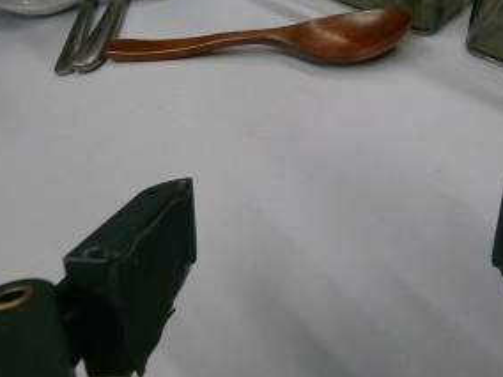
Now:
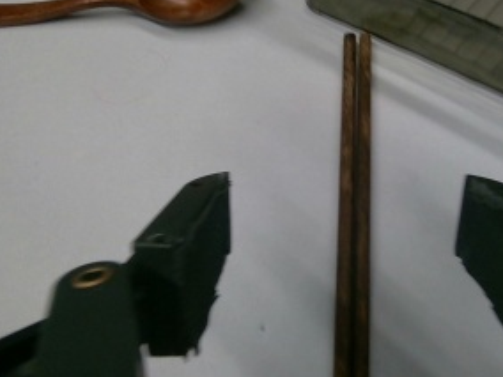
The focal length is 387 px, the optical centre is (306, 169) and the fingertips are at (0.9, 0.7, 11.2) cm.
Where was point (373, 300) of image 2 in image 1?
out of view
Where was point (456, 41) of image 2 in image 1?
out of view
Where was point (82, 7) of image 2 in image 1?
[228, 44]
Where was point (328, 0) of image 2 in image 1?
[495, 44]
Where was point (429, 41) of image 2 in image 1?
out of view
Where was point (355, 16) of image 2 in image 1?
out of view
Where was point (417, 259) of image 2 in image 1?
out of view
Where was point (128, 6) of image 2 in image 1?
[277, 43]
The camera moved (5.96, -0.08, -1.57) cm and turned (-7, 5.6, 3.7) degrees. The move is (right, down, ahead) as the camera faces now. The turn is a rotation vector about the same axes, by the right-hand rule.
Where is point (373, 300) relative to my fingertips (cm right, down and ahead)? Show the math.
Same point in image 1: out of view, so can't triangulate
Estimated depth: about 12.8 cm
Right of the camera = (x - centre x) * depth / focal length = (373 - 306) * 12.8 / 387 = 2.2 cm
Down from the camera = (y - centre y) * depth / focal length = (300 - 169) * 12.8 / 387 = 4.3 cm
From the fingertips = (right, down, depth) - fingertips = (2.2, 4.3, 12.8) - (0.9, 0.7, 11.2) = (1.3, 3.6, 1.6) cm
If I closed now, would that point be between the fingertips? no
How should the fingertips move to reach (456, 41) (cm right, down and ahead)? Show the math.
Same point in image 1: out of view, so can't triangulate
Estimated depth: about 16.7 cm
Right of the camera = (x - centre x) * depth / focal length = (456 - 306) * 16.7 / 387 = 6.5 cm
Down from the camera = (y - centre y) * depth / focal length = (41 - 169) * 16.7 / 387 = -5.5 cm
From the fingertips = (right, down, depth) - fingertips = (6.5, -5.5, 16.7) - (0.9, 0.7, 11.2) = (5.6, -6.2, 5.5) cm
If I closed now, would that point be between the fingertips? no
